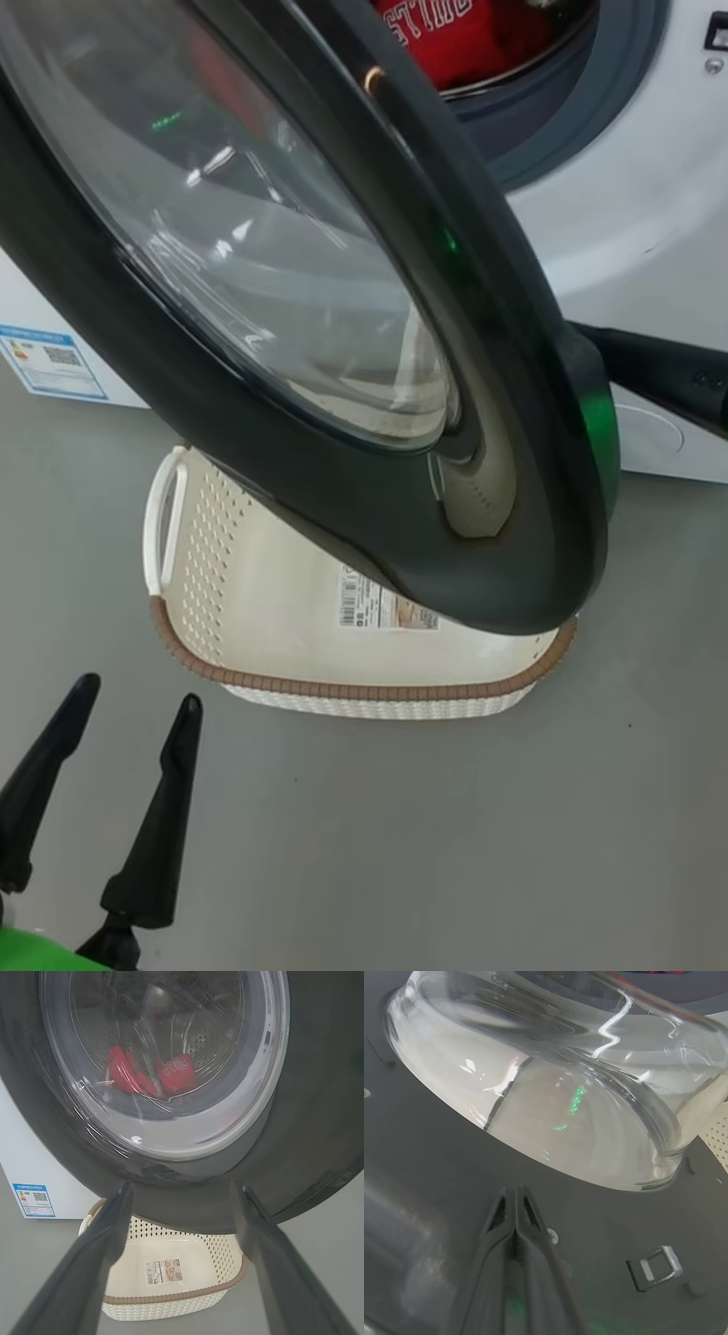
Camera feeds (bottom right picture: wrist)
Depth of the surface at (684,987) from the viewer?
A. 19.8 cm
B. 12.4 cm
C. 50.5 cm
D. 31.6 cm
D
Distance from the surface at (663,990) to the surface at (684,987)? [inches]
0.9 in
